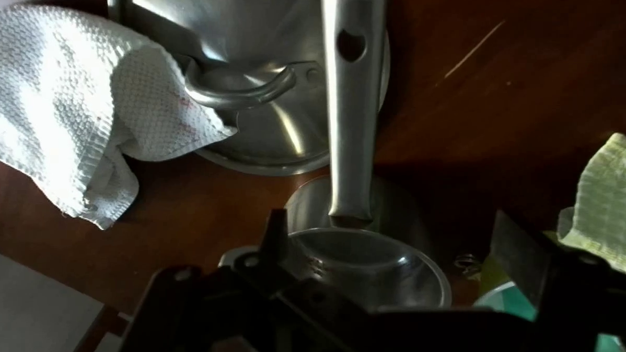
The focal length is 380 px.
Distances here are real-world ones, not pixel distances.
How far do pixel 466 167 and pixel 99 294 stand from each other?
491 mm

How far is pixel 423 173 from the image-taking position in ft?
0.981

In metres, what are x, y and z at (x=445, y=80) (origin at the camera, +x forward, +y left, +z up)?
(0.249, -0.087, 0.062)

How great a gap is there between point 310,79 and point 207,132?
9.2 cm

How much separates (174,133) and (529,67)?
255mm

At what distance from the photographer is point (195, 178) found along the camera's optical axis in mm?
348

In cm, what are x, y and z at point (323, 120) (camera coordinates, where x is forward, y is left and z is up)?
(28.5, -0.8, 4.1)

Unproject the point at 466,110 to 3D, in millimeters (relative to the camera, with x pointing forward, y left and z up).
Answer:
(259, -105, 44)

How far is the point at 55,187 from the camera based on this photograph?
348mm

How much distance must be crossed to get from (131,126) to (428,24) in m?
0.226

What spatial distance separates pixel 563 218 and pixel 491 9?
16.7cm

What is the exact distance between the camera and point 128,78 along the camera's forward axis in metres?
0.267

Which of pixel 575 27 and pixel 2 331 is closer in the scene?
pixel 575 27

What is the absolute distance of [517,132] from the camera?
262 mm

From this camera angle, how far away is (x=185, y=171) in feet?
1.128

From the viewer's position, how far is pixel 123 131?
0.311 metres

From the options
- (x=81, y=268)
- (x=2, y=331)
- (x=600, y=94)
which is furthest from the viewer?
(x=2, y=331)

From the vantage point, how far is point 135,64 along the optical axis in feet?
0.847

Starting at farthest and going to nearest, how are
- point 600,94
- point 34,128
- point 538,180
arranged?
point 34,128 → point 538,180 → point 600,94

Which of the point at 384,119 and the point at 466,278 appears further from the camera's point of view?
the point at 466,278

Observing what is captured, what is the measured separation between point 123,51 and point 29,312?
0.878m

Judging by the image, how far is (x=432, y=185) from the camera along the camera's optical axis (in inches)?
12.00

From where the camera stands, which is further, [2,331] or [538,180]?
[2,331]
